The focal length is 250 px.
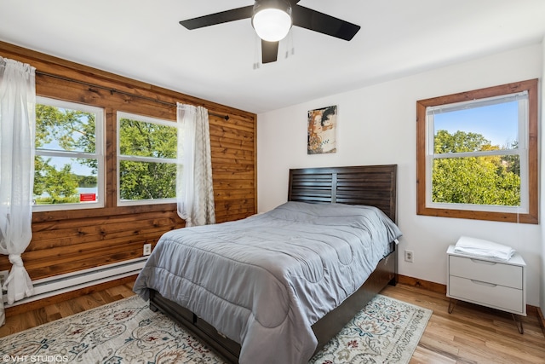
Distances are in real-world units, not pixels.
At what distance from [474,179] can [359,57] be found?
5.61ft

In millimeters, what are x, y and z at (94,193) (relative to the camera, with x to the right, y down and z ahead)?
(-1972, 122, 2766)

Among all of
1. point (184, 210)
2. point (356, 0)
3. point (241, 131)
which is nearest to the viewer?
point (356, 0)

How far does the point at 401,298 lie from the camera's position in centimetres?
255

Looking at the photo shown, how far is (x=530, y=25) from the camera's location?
1.93m

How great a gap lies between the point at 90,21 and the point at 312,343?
8.78 feet

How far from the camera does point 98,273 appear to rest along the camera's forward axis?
8.87ft

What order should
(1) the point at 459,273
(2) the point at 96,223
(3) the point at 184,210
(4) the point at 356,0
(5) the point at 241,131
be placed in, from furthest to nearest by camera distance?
(5) the point at 241,131 → (3) the point at 184,210 → (2) the point at 96,223 → (1) the point at 459,273 → (4) the point at 356,0

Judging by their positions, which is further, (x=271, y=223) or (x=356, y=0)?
(x=271, y=223)

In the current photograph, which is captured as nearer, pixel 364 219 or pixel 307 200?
pixel 364 219

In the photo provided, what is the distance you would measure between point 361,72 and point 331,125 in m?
0.86

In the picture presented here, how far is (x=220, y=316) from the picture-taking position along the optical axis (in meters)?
1.52

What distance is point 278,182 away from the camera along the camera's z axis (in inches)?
165

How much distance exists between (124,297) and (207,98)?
2717 millimetres

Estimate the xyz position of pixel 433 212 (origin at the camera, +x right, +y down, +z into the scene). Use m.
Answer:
(1.75, 0.33, 2.72)

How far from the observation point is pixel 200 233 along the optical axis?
2.20 meters

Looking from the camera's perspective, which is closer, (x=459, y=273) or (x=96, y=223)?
(x=459, y=273)

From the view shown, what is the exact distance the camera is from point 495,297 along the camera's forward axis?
208 centimetres

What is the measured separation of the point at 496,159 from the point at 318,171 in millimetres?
1905

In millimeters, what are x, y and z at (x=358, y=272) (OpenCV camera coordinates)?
(681, 718, 1990)

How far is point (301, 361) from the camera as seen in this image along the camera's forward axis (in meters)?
1.31

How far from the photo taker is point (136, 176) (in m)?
3.09

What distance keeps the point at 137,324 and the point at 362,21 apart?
301cm
